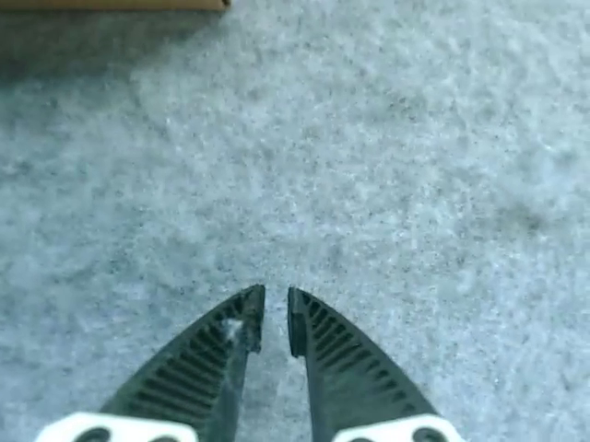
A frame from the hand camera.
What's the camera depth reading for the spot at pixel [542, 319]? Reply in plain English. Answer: Close to 6 inches.
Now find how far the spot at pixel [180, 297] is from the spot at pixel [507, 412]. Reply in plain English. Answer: Roughly 5 inches in a straight line.
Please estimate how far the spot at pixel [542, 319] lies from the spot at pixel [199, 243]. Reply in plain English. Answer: Best guess: 5 inches.
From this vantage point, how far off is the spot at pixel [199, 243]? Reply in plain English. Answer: I'd say 5 inches.
